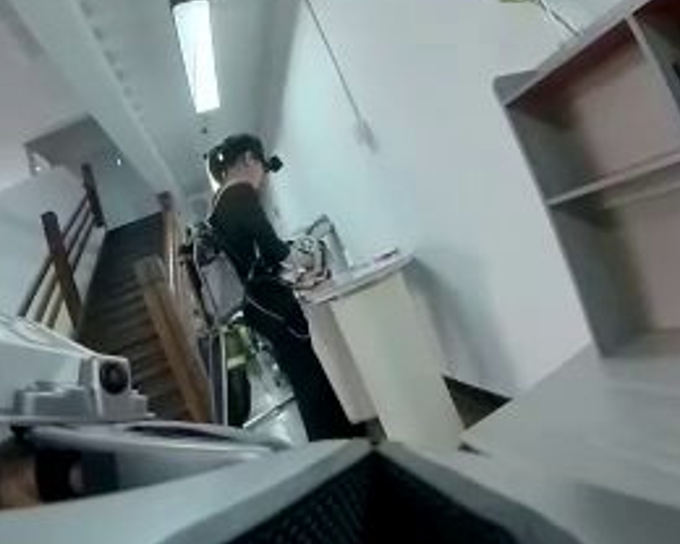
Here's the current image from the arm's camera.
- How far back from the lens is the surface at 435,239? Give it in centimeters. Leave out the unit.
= 125.4
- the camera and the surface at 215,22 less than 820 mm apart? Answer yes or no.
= no
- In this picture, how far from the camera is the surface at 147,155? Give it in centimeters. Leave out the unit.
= 271.7
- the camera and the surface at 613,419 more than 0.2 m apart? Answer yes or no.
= yes
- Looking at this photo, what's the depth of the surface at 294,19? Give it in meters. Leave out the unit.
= 1.617
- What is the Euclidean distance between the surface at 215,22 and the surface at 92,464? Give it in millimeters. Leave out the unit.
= 2326
